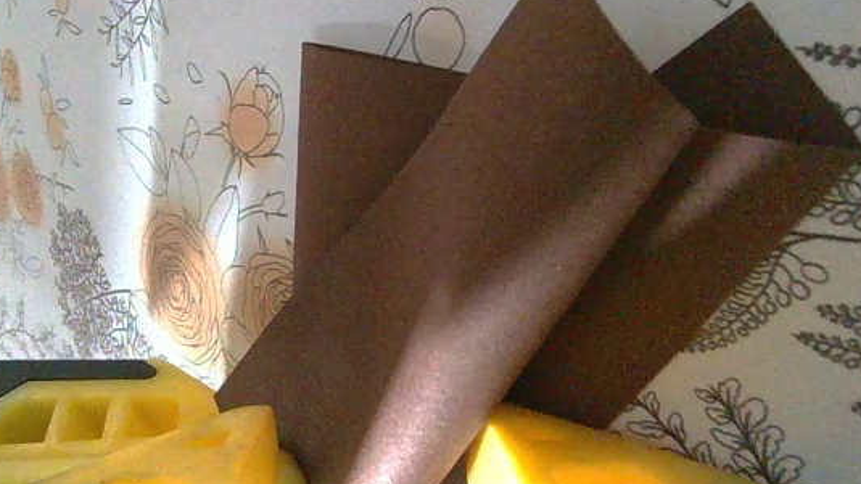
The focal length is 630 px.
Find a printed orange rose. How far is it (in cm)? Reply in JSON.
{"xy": [177, 256], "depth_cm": 15.3}
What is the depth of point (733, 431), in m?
0.070
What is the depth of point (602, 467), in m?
0.071
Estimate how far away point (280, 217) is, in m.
0.121
